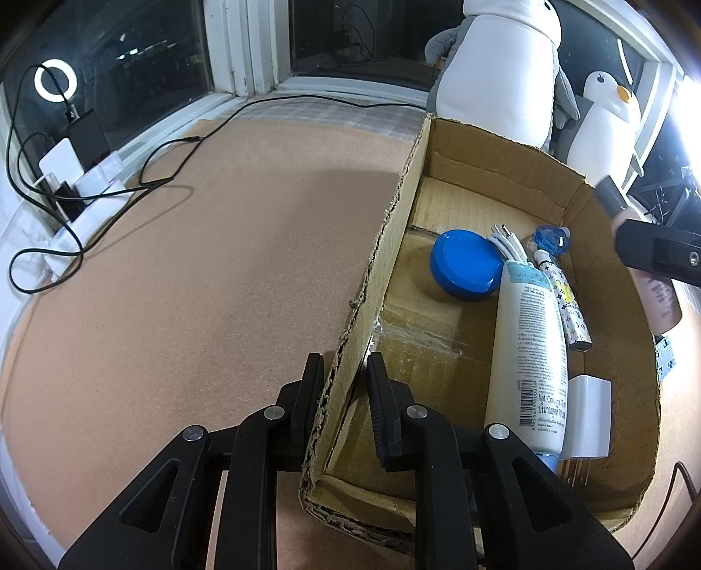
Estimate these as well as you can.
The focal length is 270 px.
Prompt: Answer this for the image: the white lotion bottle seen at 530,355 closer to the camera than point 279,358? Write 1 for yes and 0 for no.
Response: 1

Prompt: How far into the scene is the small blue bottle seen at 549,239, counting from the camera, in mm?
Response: In this image, the depth of the small blue bottle seen at 549,239 is roughly 167 millimeters.

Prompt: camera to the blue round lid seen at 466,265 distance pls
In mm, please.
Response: The depth of the blue round lid seen at 466,265 is 151 millimeters.

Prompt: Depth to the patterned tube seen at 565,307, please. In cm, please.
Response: Seen from the camera, the patterned tube seen at 565,307 lies at a depth of 12.8 centimeters.

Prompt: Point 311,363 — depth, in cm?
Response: From the viewpoint of this photo, point 311,363 is 10.7 centimeters away.

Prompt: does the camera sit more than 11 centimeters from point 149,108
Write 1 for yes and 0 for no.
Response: 1

